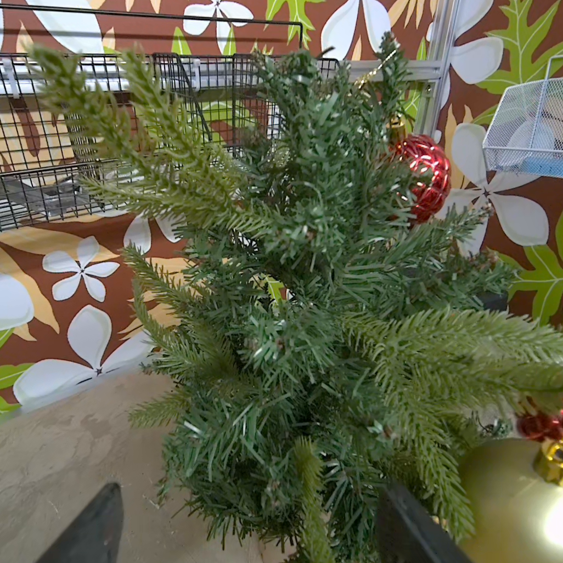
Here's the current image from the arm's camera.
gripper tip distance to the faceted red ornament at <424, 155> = 0.19 m
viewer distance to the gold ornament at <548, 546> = 0.13 m
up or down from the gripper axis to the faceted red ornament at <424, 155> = up
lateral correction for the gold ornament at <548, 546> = right
